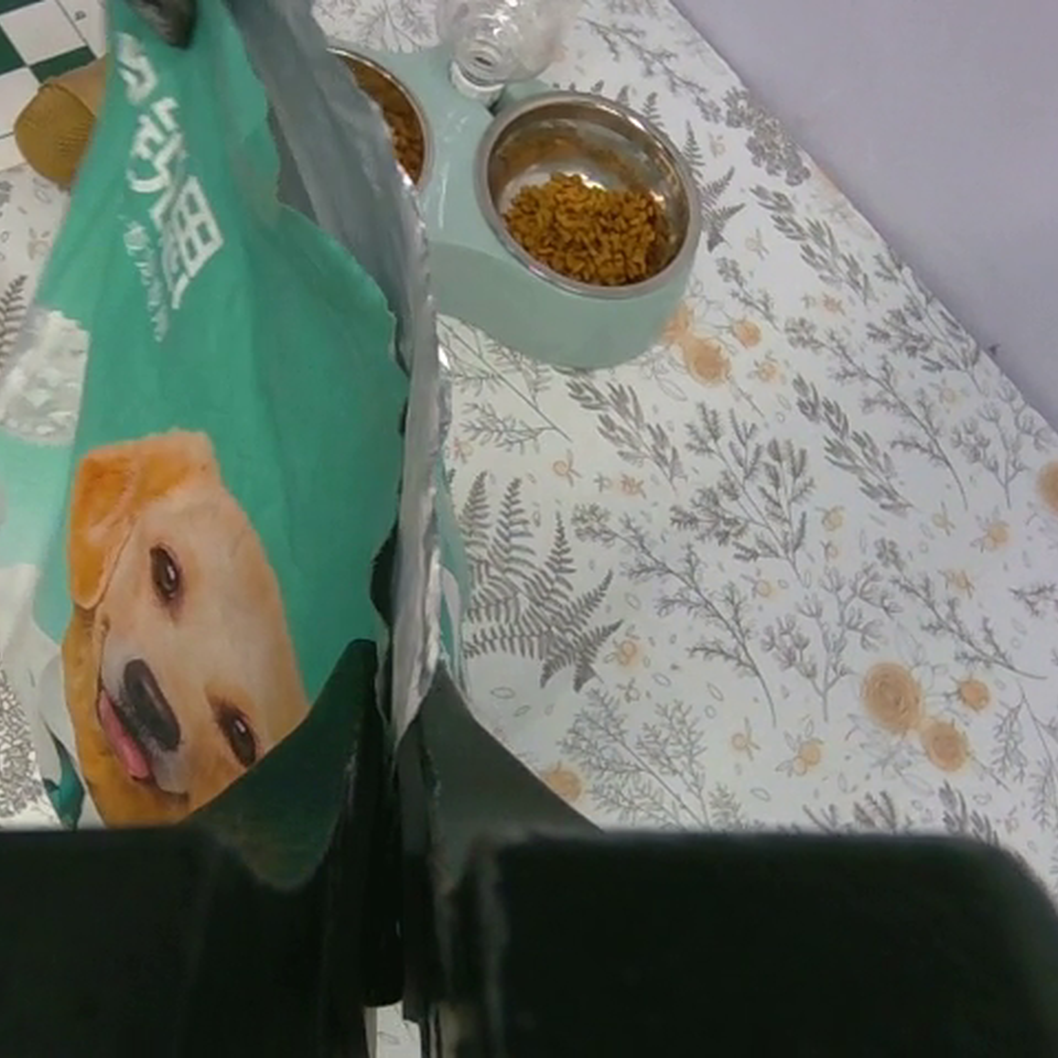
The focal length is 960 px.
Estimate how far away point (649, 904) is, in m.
0.032
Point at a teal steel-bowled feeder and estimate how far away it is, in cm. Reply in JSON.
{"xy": [541, 133], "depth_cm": 55.2}
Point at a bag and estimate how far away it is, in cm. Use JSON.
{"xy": [203, 483], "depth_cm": 18.5}
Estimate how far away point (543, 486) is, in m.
0.534
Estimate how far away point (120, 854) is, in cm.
3.3
